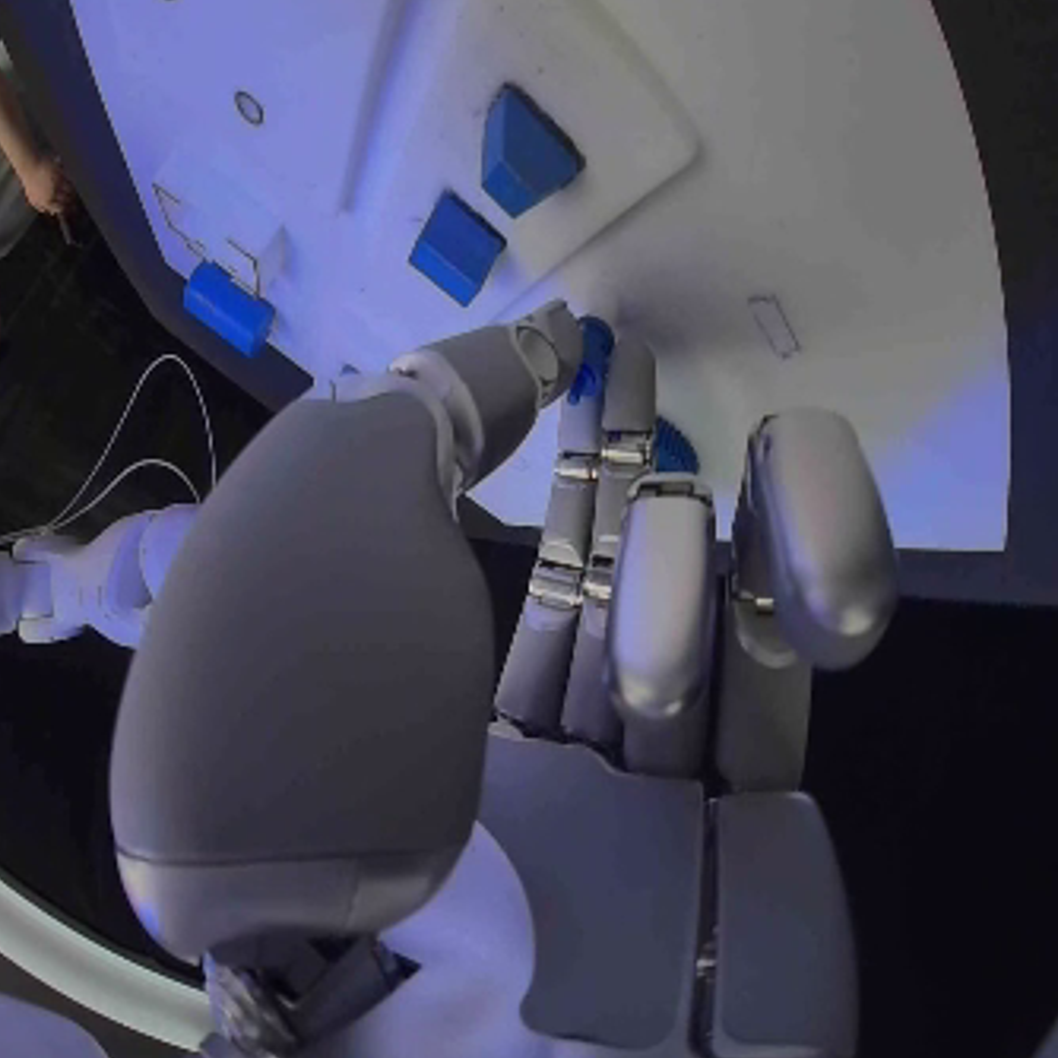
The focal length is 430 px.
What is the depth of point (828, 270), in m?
0.08
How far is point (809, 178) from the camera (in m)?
0.06
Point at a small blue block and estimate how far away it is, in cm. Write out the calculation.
Location: (454, 248)
Edges: (421, 229), (490, 269)
Size in pixels = √((490 − 421)² + (269 − 229)²) = 80 px
Real size ≈ 2.1 cm
Distance = focal length × real size / size in pixels = 430 × 2.1 / 80 = 11.3 cm
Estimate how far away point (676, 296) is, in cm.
11.1
